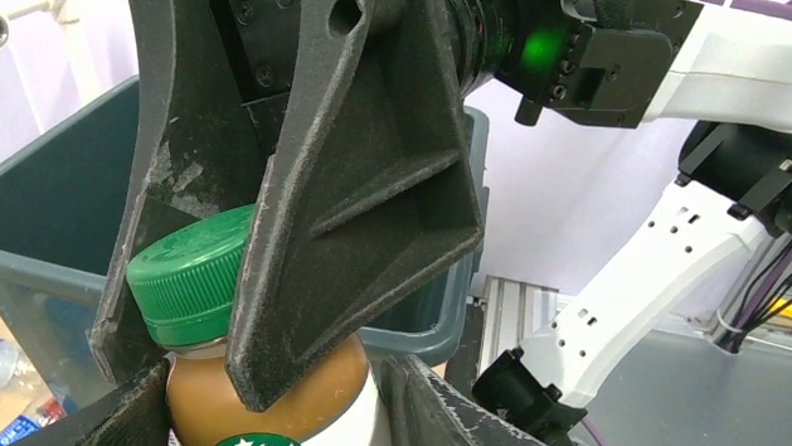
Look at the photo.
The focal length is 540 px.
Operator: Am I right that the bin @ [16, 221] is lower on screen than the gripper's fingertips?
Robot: No.
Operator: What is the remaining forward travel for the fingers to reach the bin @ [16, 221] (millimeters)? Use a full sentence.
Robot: The fingertips would draw even with the bin @ [16, 221] after a forward move of 198 mm.
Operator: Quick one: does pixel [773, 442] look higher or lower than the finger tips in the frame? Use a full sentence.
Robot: In the frame, pixel [773, 442] appears lower than the finger tips.
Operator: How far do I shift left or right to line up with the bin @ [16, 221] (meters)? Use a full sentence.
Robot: I need to move sideways to line up with the bin @ [16, 221], and the move is 0.203 m left.
